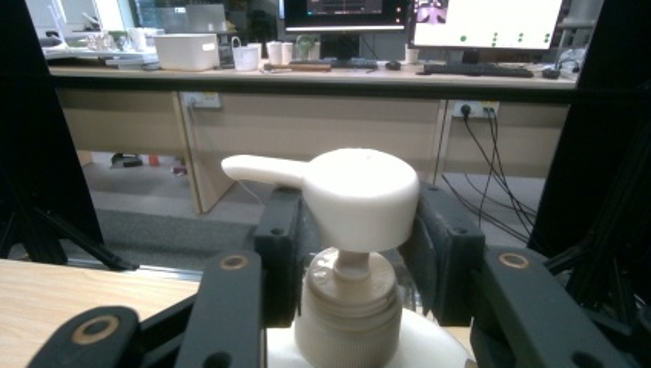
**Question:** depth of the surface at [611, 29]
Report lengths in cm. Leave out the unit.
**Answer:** 85.1

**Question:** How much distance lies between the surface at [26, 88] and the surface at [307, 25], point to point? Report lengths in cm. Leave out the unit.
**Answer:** 118.1

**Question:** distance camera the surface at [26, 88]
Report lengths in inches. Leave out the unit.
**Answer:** 41.9

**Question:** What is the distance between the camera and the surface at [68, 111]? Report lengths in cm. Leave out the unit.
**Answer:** 168.0

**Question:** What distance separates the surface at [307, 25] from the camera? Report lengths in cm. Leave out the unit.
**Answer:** 168.8

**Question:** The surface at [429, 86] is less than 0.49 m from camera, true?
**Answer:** No

